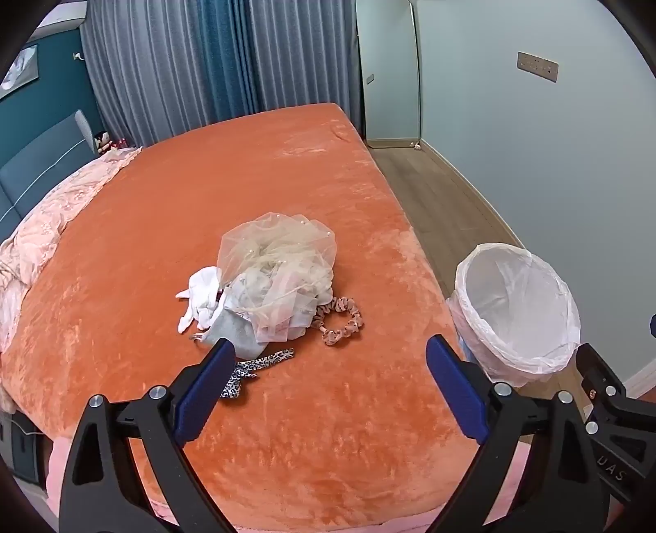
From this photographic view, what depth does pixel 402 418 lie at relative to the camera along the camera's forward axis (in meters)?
0.248

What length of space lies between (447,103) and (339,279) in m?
1.697

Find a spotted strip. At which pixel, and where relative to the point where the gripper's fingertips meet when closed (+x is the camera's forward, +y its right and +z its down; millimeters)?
(254, 369), offset (172, -97, 100)

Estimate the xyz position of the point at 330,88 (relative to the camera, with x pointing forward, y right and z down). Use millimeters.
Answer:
(1613, 14, -1389)

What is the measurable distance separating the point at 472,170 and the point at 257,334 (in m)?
1.574

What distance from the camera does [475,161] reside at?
1255 millimetres

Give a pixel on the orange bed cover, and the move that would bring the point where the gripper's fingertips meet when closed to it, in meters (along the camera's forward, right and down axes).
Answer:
[287, 172], offset (0.545, -0.118, -0.302)

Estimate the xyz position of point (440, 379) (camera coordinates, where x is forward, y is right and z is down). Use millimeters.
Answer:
(96, 49, 50)

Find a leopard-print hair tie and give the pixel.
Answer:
[342,317]

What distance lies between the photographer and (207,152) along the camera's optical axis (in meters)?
0.921

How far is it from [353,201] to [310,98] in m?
1.651

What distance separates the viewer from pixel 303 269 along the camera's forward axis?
34.7 centimetres

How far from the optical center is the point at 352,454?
0.226m

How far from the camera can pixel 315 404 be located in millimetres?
271

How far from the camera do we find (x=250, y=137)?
970mm

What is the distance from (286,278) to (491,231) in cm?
128.0

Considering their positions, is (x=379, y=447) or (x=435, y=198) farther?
(x=435, y=198)

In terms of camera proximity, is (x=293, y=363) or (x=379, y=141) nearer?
(x=293, y=363)

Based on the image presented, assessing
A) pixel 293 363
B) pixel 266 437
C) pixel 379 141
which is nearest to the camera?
pixel 266 437

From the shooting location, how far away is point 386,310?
0.355m
